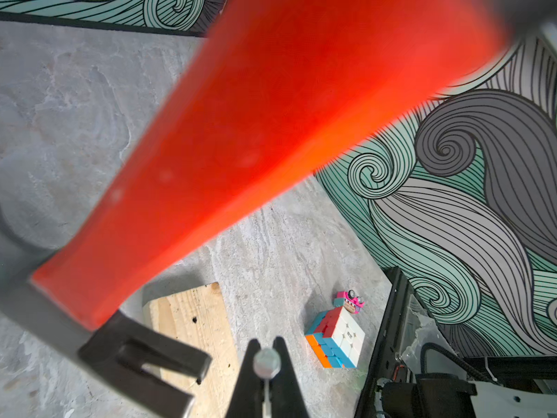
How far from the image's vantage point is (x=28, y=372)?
0.600 ft

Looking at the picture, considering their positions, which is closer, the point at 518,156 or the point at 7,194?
the point at 7,194

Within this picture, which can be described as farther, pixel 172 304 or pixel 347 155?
pixel 347 155

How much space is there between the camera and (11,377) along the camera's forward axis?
0.177 metres

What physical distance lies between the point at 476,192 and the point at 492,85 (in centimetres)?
18.2

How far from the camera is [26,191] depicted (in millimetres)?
233

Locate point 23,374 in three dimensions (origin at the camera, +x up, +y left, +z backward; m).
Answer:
(-0.129, 0.213, -0.181)

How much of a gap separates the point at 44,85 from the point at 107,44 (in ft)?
0.432

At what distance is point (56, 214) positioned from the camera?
0.240 m

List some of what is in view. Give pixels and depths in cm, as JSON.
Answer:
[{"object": "nail", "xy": [266, 362], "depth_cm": 7.7}]

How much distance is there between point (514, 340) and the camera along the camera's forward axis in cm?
55.7

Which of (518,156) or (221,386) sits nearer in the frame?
(221,386)

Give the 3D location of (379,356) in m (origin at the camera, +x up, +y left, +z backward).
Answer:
(-0.257, -0.188, -0.442)

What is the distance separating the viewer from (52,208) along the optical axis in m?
0.239

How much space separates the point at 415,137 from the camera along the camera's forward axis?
1.653ft

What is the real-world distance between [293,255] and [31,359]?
34.1 centimetres

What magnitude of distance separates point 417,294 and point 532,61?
19.20 inches

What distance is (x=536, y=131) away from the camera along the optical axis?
41.8 cm
